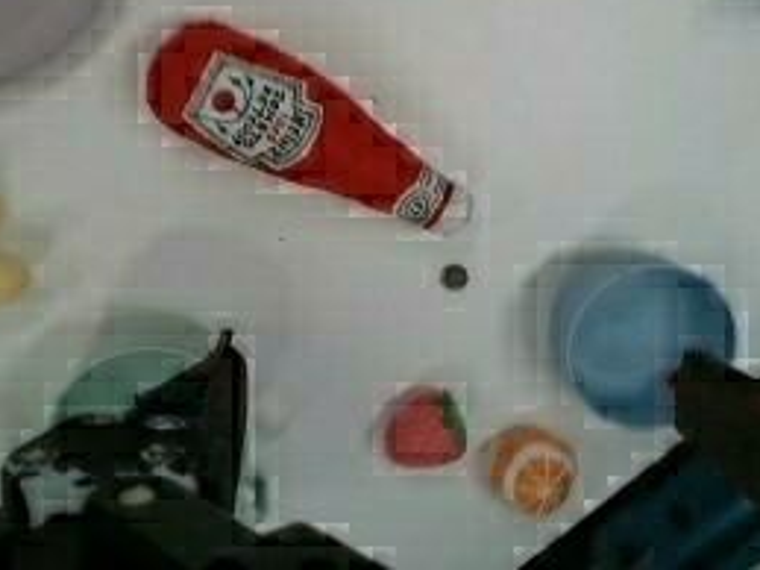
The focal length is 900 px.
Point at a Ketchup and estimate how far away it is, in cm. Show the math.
Pixel: (239, 95)
Endpoints: (159, 56), (468, 211)
Size in pixels = sqrt((468 - 159)^2 + (211 - 56)^2) = 346 px
Actual size: about 21.5 cm
Distance from the camera = focal length * actual size / size in pixels = 900 * 21.5 / 346 = 55.9 cm
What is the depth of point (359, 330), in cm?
58.5
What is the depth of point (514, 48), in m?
0.580
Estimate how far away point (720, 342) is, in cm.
58.0
